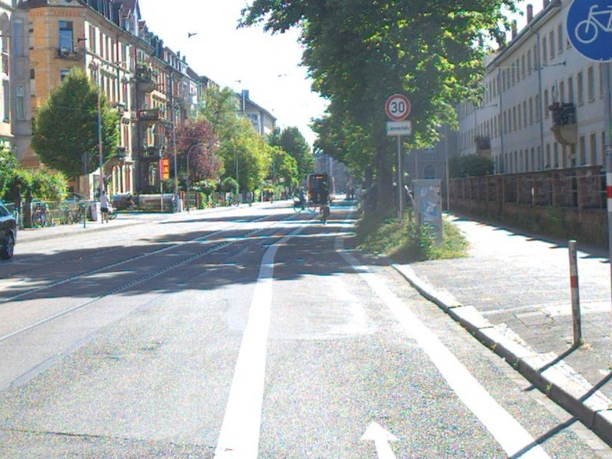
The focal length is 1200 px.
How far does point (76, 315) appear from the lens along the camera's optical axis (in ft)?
50.2

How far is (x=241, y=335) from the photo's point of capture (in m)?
12.8

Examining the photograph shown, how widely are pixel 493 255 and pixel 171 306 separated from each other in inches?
367

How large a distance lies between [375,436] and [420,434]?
0.33 meters

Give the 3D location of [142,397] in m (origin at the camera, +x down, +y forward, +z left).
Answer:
(1.24, 9.25, 1.27)

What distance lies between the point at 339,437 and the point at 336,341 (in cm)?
463

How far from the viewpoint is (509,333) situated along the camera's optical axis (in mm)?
12585

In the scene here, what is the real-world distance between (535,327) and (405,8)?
1757 cm

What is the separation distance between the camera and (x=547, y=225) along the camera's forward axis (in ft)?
106

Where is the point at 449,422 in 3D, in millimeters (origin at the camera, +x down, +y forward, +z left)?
(1239, 8203, -962)

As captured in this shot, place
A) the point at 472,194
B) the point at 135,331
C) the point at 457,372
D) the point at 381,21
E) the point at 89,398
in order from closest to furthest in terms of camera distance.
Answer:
the point at 89,398 → the point at 457,372 → the point at 135,331 → the point at 381,21 → the point at 472,194

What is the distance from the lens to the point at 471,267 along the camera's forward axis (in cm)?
2088

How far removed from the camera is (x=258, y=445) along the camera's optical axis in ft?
24.6

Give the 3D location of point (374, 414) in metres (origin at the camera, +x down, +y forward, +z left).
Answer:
(1.21, 8.38, -0.47)

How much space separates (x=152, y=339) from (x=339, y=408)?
4.19 meters

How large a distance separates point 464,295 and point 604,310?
353cm

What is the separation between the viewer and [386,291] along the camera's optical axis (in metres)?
18.0

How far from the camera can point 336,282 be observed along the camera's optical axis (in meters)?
19.0

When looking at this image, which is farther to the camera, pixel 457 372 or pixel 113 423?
pixel 457 372

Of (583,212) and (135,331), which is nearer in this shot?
(135,331)

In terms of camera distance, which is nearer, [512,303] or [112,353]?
[112,353]

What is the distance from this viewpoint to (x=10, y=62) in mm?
71749

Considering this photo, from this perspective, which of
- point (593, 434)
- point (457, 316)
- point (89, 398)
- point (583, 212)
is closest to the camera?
point (593, 434)
